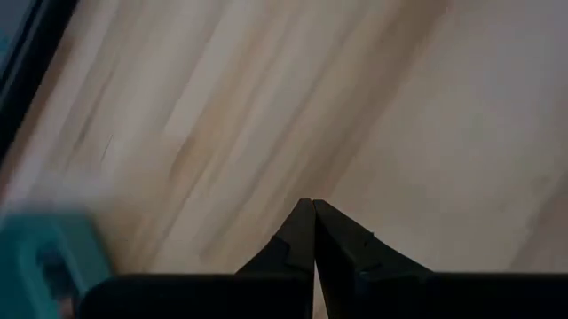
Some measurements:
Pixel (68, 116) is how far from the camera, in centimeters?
Roughly 25.0 cm

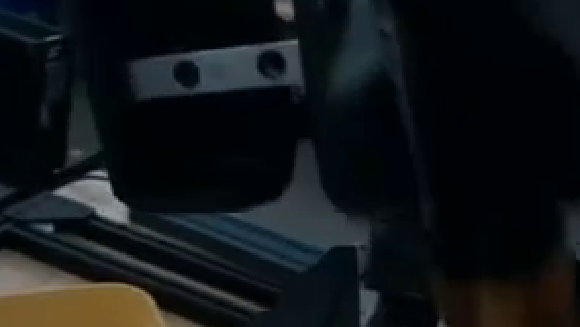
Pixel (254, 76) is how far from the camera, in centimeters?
Roughly 14.1 cm

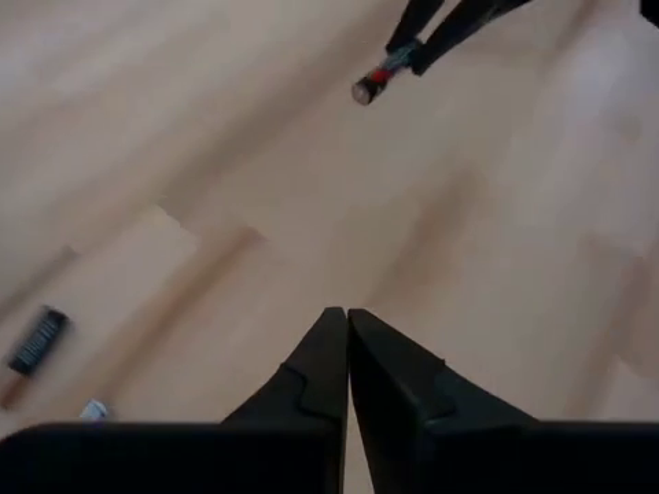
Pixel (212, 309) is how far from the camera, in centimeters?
Roughly 23.8 cm

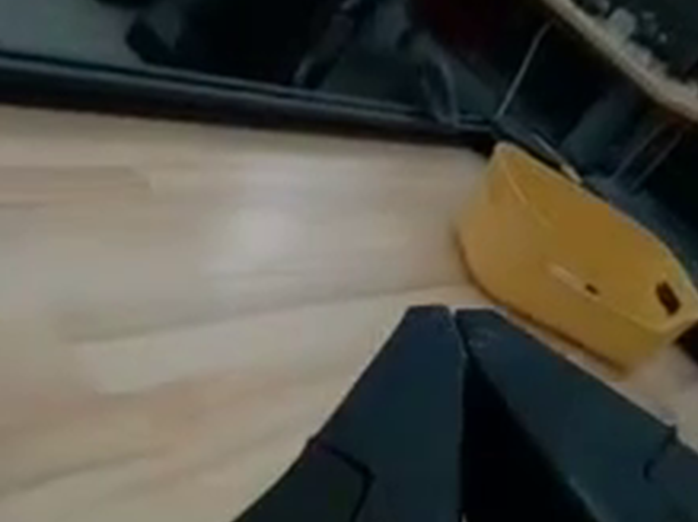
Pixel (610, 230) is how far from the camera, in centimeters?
Roughly 68.6 cm

